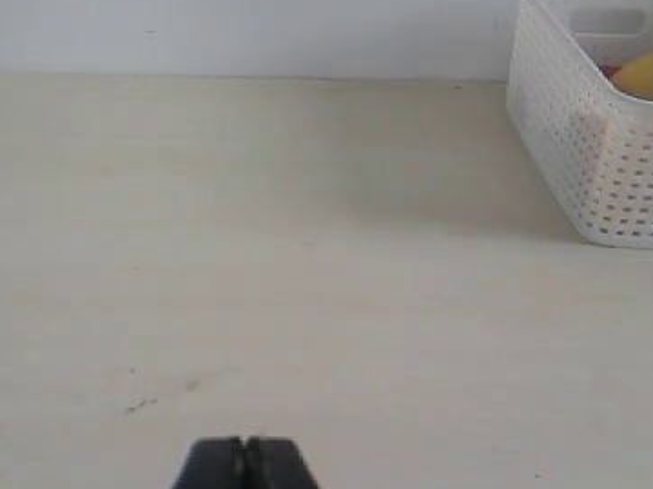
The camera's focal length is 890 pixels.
Operator: What is the distance between the camera and pixel <216, 337>? [mm] Answer in JSON.
Robot: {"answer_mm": 404}
Operator: How far is pixel <463, 341> from pixel <592, 415>? [mm] Answer in JSON.
Robot: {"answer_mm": 64}
Operator: Could you tell me how far apart pixel <233, 308> and pixel <167, 433> really are? [mm] Answer in JSON.
Robot: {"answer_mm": 88}
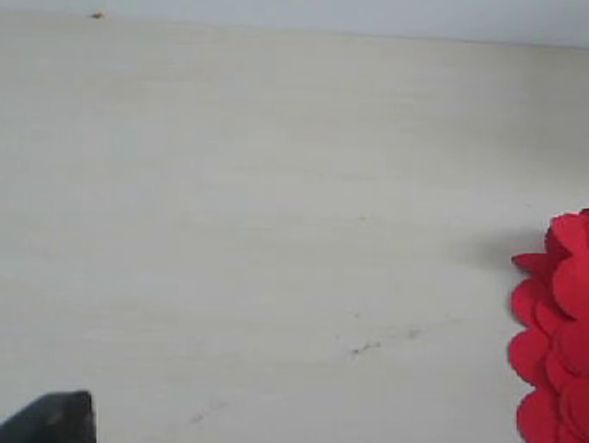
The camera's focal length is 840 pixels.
Operator: What is the distance between the camera and pixel <283, 142>? [mm] Answer in JSON.
Robot: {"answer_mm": 487}
Operator: How far is pixel <283, 142> from pixel <307, 245>? [mm] Answer in JSON.
Robot: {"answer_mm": 101}
Operator: Could you tell me how far apart pixel <254, 74> and pixel <317, 104> really are? [mm] Answer in JSON.
Robot: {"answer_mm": 57}
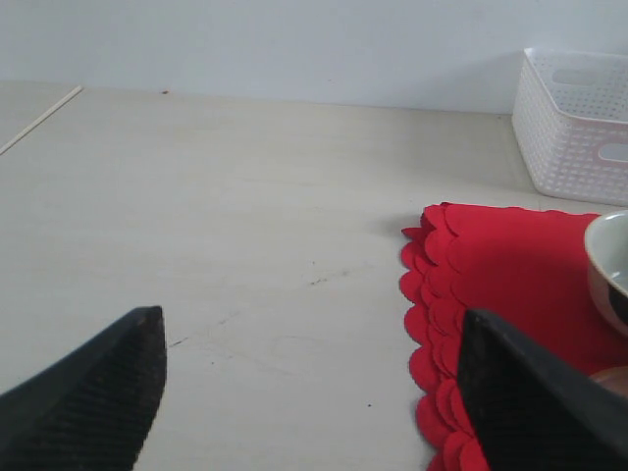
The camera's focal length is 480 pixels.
Operator: What is the distance between the camera and pixel <143, 237>? [mm] Answer in JSON.
Robot: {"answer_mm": 381}
Operator: How far is pixel <454, 117> from pixel <137, 210>? [mm] Answer in JSON.
Robot: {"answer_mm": 392}
Operator: Could you tell me how far apart pixel <462, 368> and pixel <143, 237> really are? [mm] Answer in JSON.
Robot: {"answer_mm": 314}
